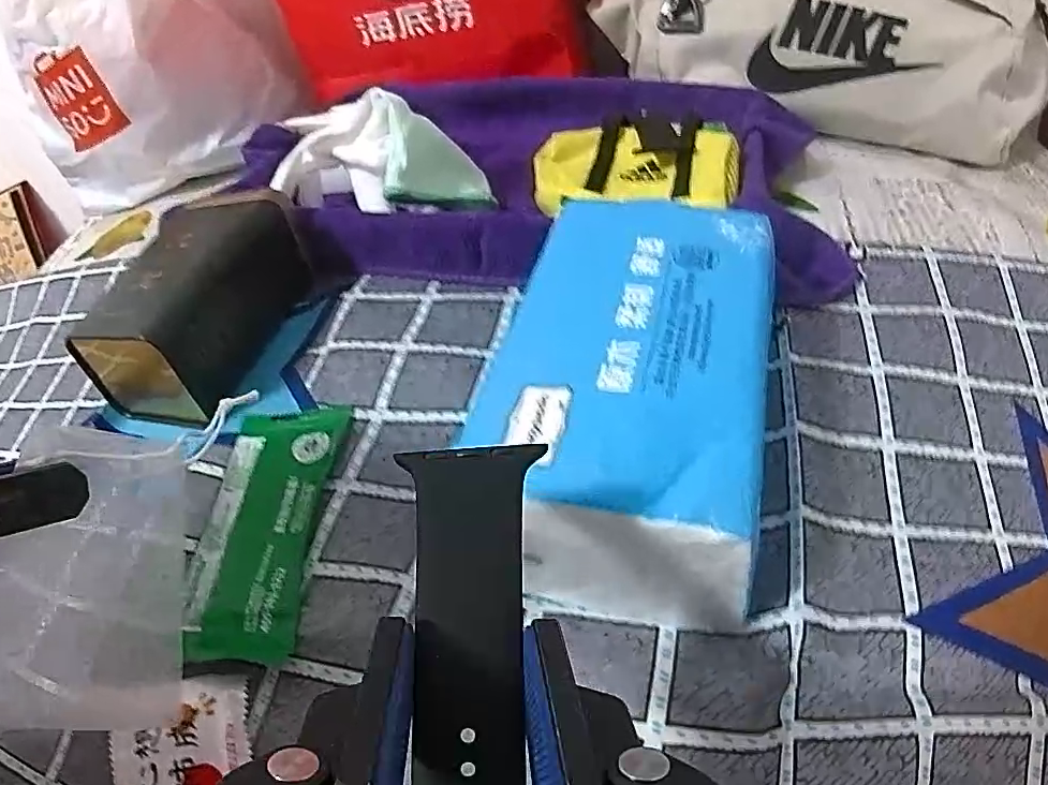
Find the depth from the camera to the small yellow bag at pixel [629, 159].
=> Approx. 32.6 cm
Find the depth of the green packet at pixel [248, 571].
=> Approx. 24.0 cm
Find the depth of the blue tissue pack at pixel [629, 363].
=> Approx. 18.8 cm
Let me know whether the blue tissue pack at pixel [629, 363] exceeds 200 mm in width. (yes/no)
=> No
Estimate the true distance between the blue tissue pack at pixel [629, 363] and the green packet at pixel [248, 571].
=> Approx. 15.7 cm
